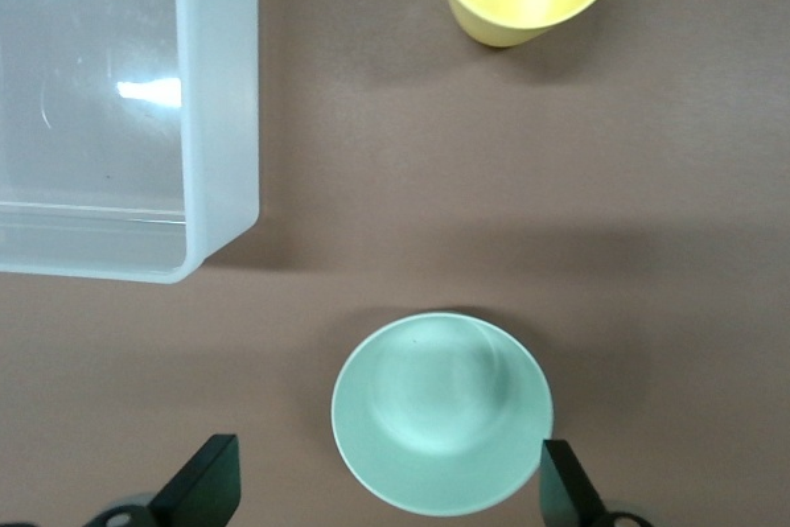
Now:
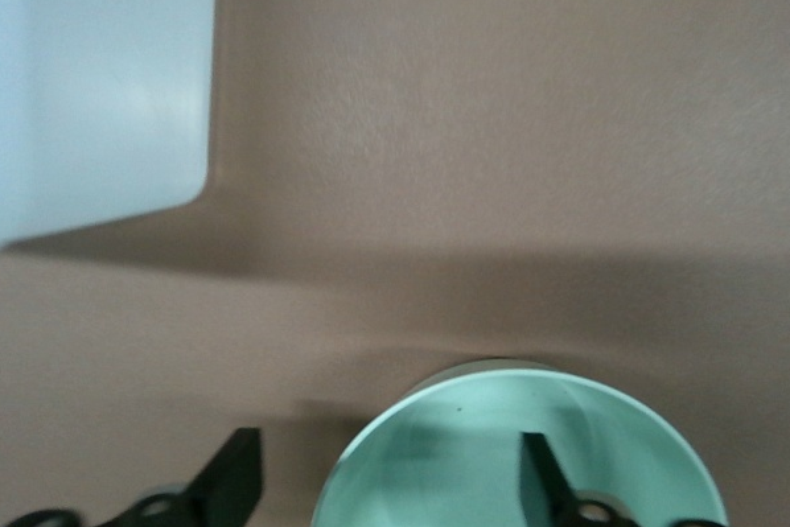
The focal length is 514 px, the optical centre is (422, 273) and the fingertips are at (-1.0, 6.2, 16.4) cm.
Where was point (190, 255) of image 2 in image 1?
[253, 258]
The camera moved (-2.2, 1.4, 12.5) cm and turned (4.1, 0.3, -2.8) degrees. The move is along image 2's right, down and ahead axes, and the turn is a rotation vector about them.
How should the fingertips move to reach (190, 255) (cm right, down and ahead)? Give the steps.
Same point in image 1: (253, 258)
Lens distortion: small
Corrected for the turn = (253, 258) rotated by (-4.1, -0.3, 2.8) degrees = (250, 286)
Disparity in x = 250 - 190 = 60 px
Pixels from centre = 250 - 422 = -172 px
Depth = (focal length * move right - pixels from centre * move ahead) / disparity = (514 * (-2.2) - (-172) * 12.5) / 60 = (-1130.8 - (-2150)) / 60 = 1019.2 / 60 = 17.0 cm
Right of the camera = (x - centre x) * depth / focal length = (190 - 422) * 17.0 / 514 = -7.7 cm
Down from the camera = (y - centre y) * depth / focal length = (255 - 273) * 17.0 / 514 = -0.6 cm
From the fingertips = (right, down, depth) - fingertips = (-7.7, -0.6, 17.0) - (-1.0, 6.2, 16.4) = (-6.7, -6.8, 0.6) cm
Between the fingers? no
